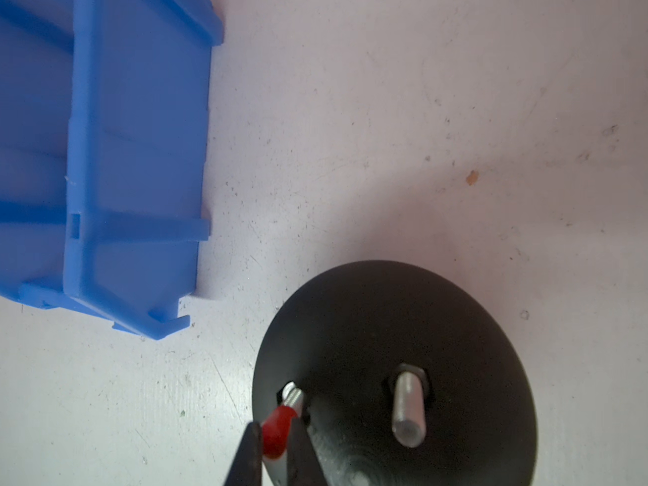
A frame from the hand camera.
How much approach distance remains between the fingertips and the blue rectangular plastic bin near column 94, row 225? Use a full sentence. Counting only the direction the gripper points, the blue rectangular plastic bin near column 94, row 225 is ahead of the jaw tips by 9 centimeters.
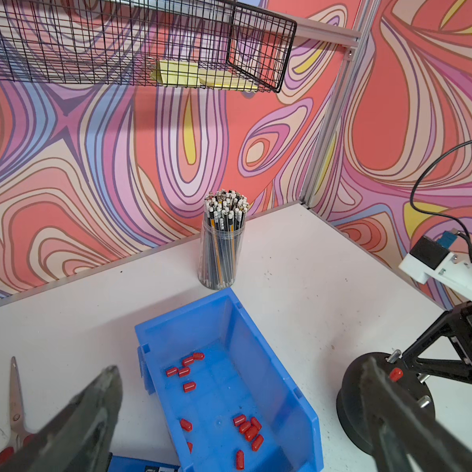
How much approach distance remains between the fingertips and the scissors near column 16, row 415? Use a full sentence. Counting only the direction the gripper points, the scissors near column 16, row 415 is ahead of the jaw tips by 15 centimeters.
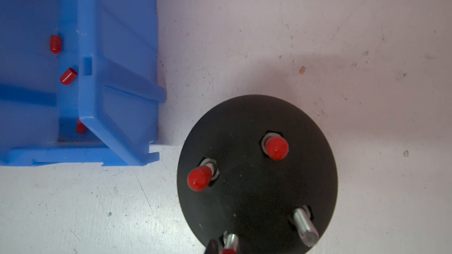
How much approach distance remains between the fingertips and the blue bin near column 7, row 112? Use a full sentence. Counting only the direction the gripper points, the blue bin near column 7, row 112 is ahead of the jaw tips by 13 centimeters.
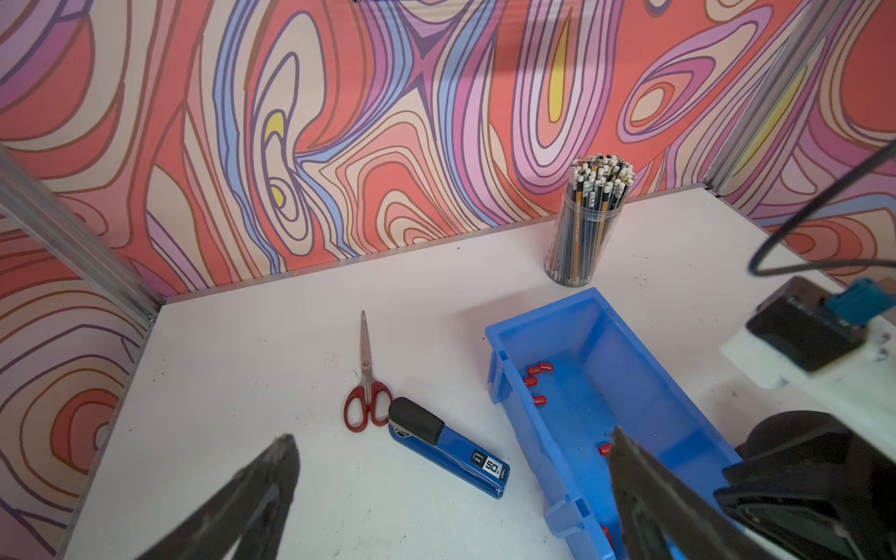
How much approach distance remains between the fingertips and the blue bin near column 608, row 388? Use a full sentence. Counting only the direction the gripper points, the blue bin near column 608, row 388 is ahead of the jaw tips by 24 centimeters.
